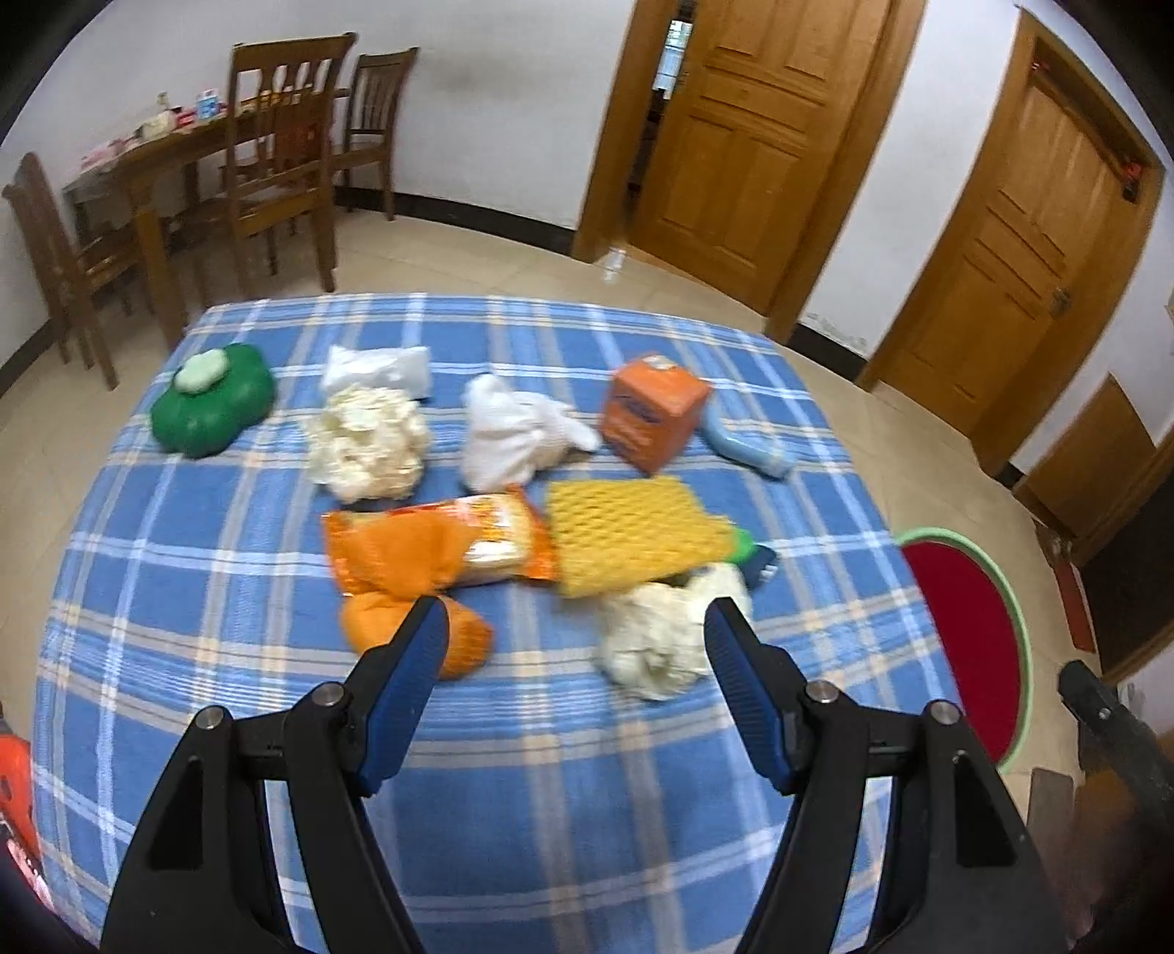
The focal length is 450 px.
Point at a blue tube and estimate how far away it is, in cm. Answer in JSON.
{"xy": [745, 450], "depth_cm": 27.9}
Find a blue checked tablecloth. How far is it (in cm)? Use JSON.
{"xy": [220, 588], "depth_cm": 16.3}
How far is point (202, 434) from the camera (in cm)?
19.3
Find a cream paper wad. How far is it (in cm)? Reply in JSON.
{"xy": [660, 639], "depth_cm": 16.6}
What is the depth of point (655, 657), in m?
0.168
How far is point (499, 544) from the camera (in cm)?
19.0
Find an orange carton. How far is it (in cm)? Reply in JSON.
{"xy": [653, 412], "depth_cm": 23.6}
